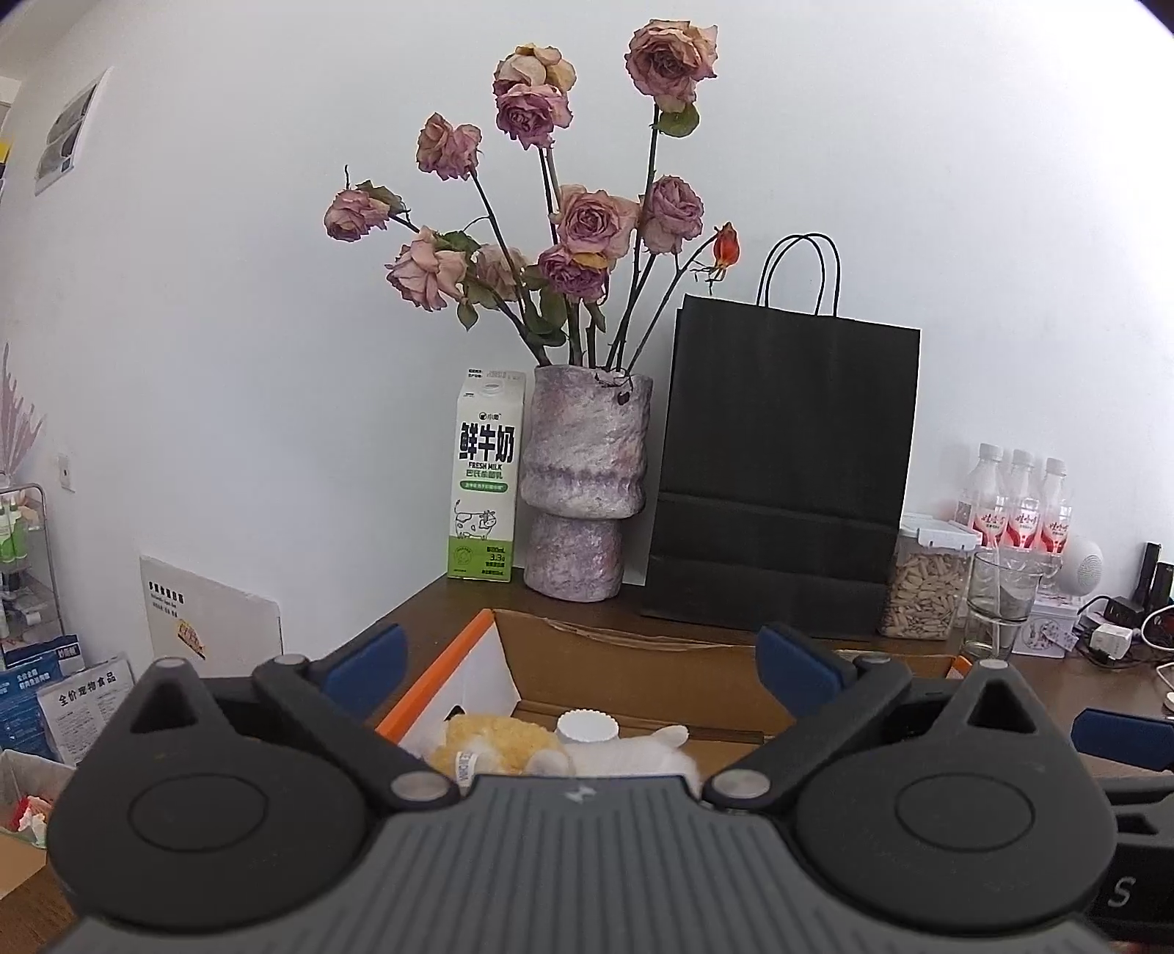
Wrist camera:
**Question:** The milk carton near <486, 455>: which way does the black paper bag near <789, 435> have to move to get there, right or left?
**Answer:** left

**Question:** Is the black paper bag near <789, 435> found to the left or right of the yellow plush toy near <478, 743> in this wrist-cam image?
**Answer:** right

**Question:** Starting from the black paper bag near <789, 435>, which way in the image do you go to reach the yellow plush toy near <478, 743>: up or down?
**Answer:** down

**Question:** Depth check: is the yellow plush toy near <478, 743> closer to or farther from the camera than the black paper bag near <789, 435> is? Answer closer or farther.
**Answer:** closer

**Question:** Is the milk carton near <486, 455> down or up from the yellow plush toy near <478, 743>, going by the image?
**Answer:** up

**Question:** The milk carton near <486, 455> doesn't move, so does the yellow plush toy near <478, 743> have to travel farther from the camera or closer to the camera to get to it?
**Answer:** farther

**Question:** Is the milk carton near <486, 455> too broad to fit between fingers with a 1.3 inches opening? Return a boolean.
**Answer:** True

